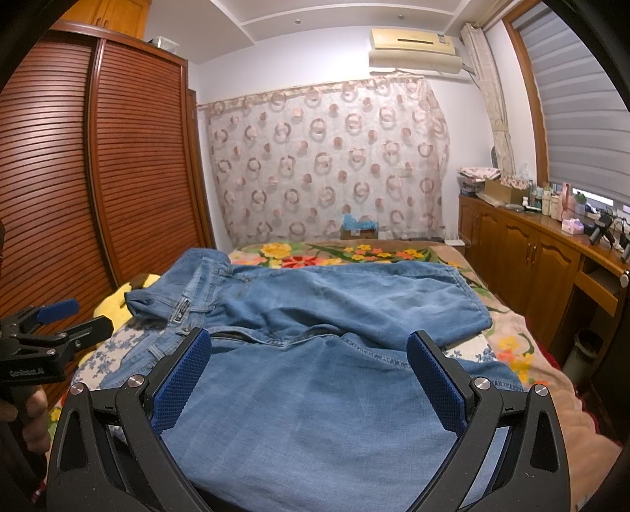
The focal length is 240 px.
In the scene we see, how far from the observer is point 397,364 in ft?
0.83

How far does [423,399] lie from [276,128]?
227.2 cm

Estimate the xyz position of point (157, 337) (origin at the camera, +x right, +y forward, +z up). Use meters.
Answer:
(-0.250, 0.333, -0.127)

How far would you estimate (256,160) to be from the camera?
2118 mm

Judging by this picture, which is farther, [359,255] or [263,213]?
[263,213]

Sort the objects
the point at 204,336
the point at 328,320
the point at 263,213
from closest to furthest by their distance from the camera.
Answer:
1. the point at 204,336
2. the point at 328,320
3. the point at 263,213

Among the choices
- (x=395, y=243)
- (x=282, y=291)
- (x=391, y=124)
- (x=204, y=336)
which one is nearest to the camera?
(x=204, y=336)

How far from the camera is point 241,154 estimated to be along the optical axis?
2109 millimetres

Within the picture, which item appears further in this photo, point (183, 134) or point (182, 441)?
point (183, 134)

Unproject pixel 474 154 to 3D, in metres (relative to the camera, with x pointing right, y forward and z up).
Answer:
(1.576, 1.736, 1.009)

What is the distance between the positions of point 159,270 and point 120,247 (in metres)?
0.28

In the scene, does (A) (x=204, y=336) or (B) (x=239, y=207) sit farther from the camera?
(B) (x=239, y=207)

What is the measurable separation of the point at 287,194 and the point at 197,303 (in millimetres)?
1895

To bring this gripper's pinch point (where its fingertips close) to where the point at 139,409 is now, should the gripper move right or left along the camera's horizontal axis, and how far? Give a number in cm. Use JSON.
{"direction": "left", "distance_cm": 5.3}

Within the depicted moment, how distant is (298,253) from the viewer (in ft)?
4.92

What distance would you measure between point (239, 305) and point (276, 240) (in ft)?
6.56

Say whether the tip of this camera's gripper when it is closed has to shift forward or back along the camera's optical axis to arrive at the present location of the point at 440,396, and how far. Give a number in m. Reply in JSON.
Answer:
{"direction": "back", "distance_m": 0.058}

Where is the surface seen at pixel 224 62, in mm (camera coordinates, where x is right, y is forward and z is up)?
(-874, 1798, 2074)

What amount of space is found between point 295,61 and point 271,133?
79.7 cm

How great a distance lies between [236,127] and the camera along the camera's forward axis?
201.4cm

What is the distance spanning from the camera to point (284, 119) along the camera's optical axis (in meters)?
1.94

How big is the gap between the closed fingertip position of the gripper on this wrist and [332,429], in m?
0.15

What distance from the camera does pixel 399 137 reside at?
1830mm

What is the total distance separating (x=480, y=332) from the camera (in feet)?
0.97

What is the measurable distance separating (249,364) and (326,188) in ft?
6.61

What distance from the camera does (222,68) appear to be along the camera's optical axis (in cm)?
182.3

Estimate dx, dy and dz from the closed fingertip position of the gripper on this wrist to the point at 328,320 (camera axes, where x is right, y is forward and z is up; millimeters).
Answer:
(28, 208, -48)
